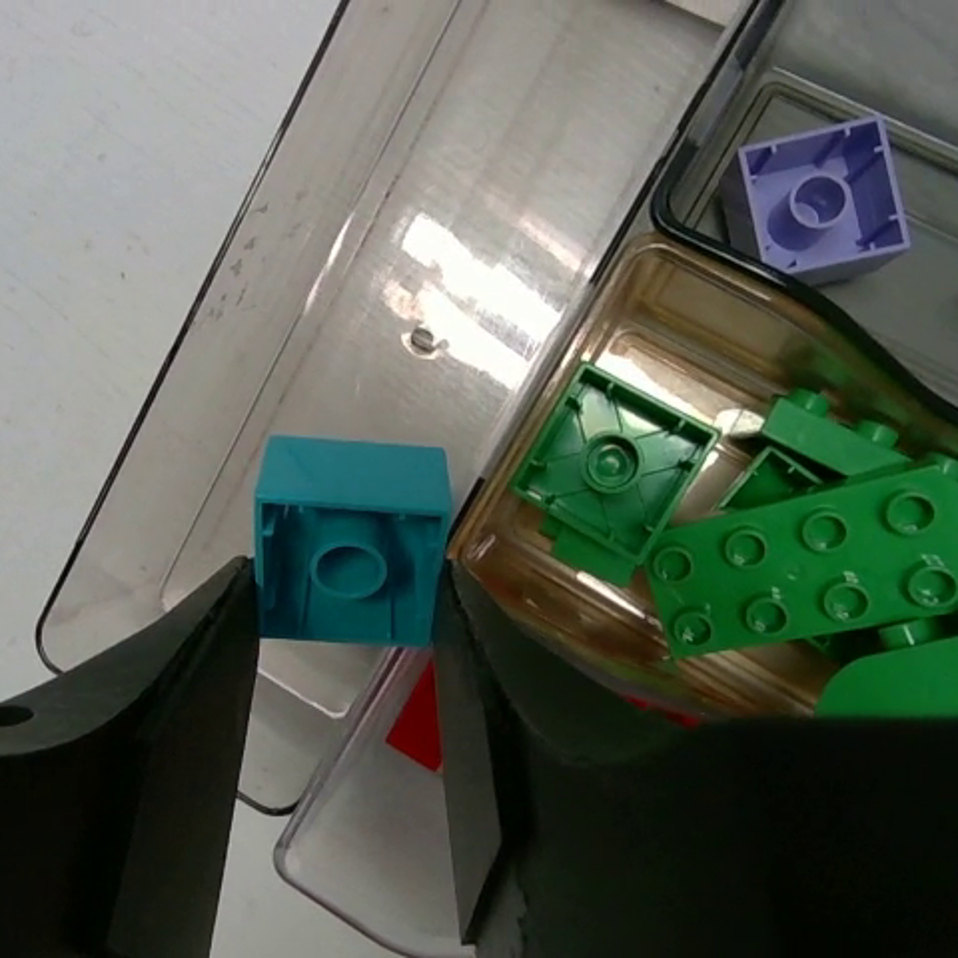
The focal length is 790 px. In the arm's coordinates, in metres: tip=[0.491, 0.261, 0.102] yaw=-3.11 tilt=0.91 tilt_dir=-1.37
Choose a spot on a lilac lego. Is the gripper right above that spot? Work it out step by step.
Lilac lego: at (811, 200)
Where the gripper would land: (346, 577)
Error right in the image ≈ 0.098 m
Error up in the image ≈ 0.086 m
Image right, in the arm's axes = (cos(yaw), sin(yaw)) = (cos(-3.11), sin(-3.11)) = (-1.000, -0.032)
Image up, in the arm's axes = (-sin(yaw), cos(yaw)) = (0.032, -1.000)
Move = error right × image right + error up × image up = 0.098 × (-1.000, -0.032) + 0.086 × (0.032, -1.000) = (-0.095, -0.089) m
Target = tip + move = (0.491, 0.261) + (-0.095, -0.089) = (0.396, 0.172) m
Distance to move = √((-0.095)² + (-0.089)²) = 0.130 m
Lined up (within 0.02 m)? 0.130 ≥ 0.02, so no
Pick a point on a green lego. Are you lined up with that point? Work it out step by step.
Green lego: at (611, 464)
Where the gripper would land: (346, 577)
Error right in the image ≈ 0.051 m
Error up in the image ≈ 0.022 m
Image right, in the arm's axes = (cos(yaw), sin(yaw)) = (cos(-3.11), sin(-3.11)) = (-1.000, -0.032)
Image up, in the arm's axes = (-sin(yaw), cos(yaw)) = (0.032, -1.000)
Move = error right × image right + error up × image up = 0.051 × (-1.000, -0.032) + 0.022 × (0.032, -1.000) = (-0.050, -0.024) m
Target = tip + move = (0.491, 0.261) + (-0.050, -0.024) = (0.441, 0.237) m
Distance to move = √((-0.050)² + (-0.024)²) = 0.055 m
Lined up (within 0.02 m)? 0.055 ≥ 0.02, so no
